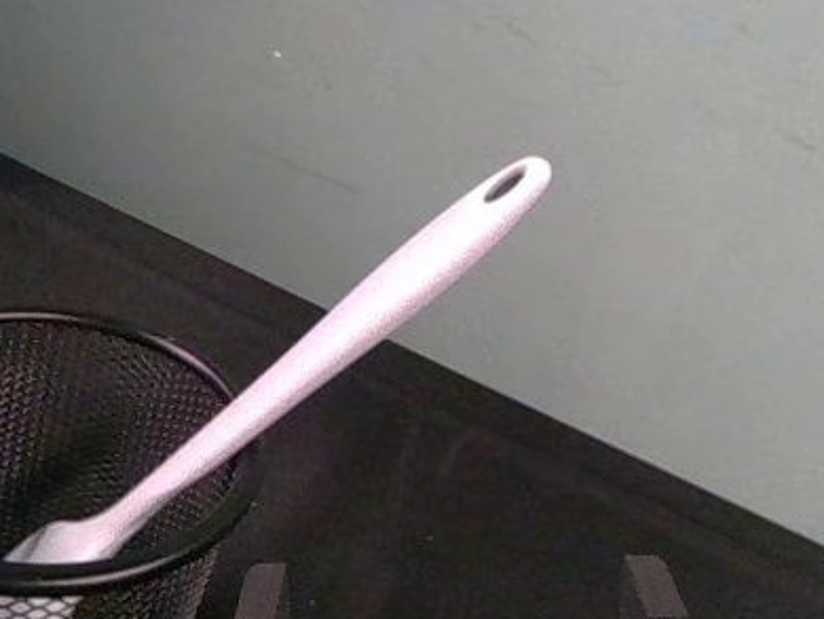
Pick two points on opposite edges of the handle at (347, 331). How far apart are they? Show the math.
Physical span ≈ 13.3 cm
Edge pixels: (109, 533), (547, 162)
Span in the image = √((547 − 109)² + (533 − 162)²) = 574 px
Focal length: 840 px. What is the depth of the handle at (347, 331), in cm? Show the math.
Depth = focal length × physical span / span in the image = 840 × 13.3 / 574 = 19.5 cm
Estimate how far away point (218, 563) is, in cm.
29.7
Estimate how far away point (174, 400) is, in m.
0.217
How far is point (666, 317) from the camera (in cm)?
71.6
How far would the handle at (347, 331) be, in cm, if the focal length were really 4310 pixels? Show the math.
Depth = focal length × physical span / span in the image = 4310 × 13.3 / 574 = 99.9 cm
